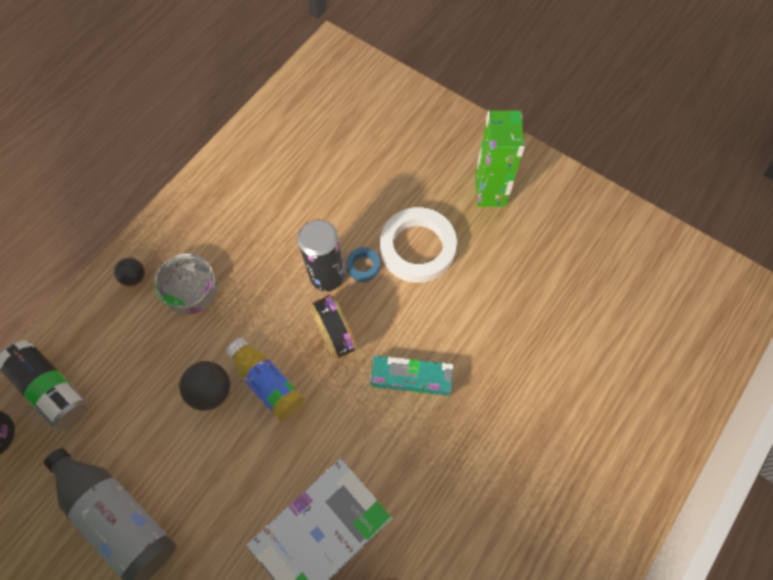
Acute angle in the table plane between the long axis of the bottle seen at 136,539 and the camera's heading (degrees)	46
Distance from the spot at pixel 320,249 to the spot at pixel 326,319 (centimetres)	9
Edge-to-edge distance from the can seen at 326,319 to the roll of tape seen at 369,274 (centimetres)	6
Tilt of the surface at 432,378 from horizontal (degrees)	0
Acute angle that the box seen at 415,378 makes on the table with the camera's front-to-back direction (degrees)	81
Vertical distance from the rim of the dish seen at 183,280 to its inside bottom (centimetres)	3
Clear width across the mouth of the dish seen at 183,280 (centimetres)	8
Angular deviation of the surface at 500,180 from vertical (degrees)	0
